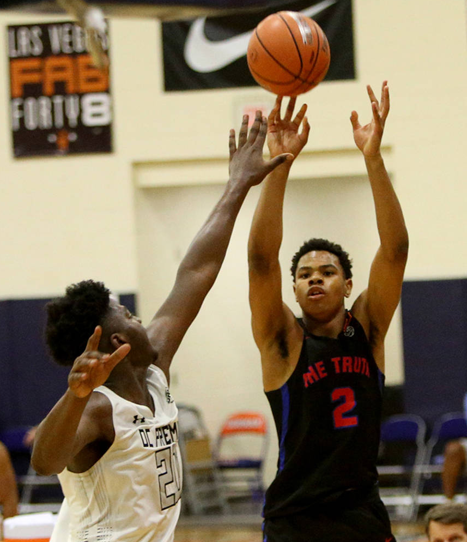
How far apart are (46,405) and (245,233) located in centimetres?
336

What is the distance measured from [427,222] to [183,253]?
346 cm

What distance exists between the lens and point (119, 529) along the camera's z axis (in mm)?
5895

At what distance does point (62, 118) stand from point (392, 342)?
479 centimetres

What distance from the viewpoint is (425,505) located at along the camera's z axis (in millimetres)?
19282

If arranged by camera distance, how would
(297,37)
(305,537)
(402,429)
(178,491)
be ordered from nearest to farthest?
(178,491) → (305,537) → (297,37) → (402,429)

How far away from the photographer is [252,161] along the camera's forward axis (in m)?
7.59

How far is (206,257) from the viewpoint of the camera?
7.43m

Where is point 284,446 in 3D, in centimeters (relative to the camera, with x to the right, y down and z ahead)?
(22, 75, 785)

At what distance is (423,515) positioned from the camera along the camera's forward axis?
62.4 ft

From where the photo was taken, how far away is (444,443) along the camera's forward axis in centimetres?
1978

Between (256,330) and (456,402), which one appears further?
(456,402)

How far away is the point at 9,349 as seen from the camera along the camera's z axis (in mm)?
21861

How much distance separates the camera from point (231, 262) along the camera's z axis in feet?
75.9

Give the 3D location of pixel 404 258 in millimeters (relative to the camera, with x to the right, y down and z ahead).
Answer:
(771, -55, 8226)

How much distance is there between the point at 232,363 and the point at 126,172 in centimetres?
287

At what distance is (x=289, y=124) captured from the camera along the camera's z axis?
8.48 metres

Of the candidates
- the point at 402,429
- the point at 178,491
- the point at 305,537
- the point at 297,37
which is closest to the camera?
the point at 178,491

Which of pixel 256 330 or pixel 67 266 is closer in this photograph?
pixel 256 330

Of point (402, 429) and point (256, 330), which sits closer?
point (256, 330)

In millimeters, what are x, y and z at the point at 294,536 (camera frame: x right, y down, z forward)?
(255, 1106, 7614)

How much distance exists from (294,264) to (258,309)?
2.33ft

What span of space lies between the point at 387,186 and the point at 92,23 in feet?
6.16
